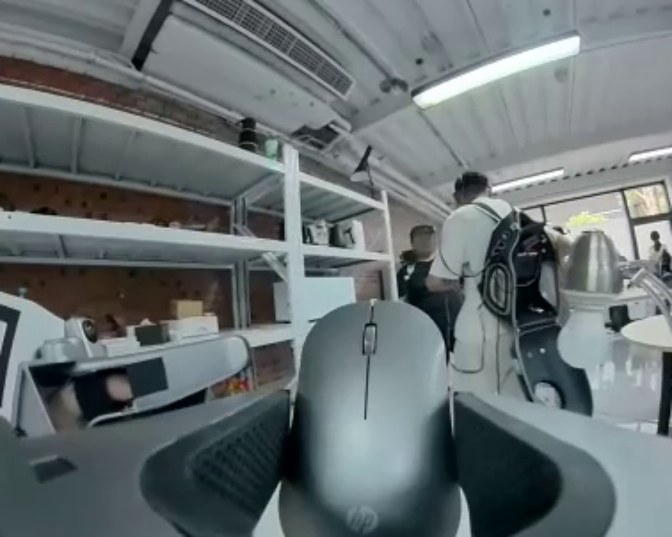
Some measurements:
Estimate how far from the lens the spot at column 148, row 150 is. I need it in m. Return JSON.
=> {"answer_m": 1.016}
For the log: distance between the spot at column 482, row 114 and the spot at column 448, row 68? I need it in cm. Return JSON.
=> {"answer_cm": 80.2}
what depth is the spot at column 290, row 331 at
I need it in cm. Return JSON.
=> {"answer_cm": 125.7}
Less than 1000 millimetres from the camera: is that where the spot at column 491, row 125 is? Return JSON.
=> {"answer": false}
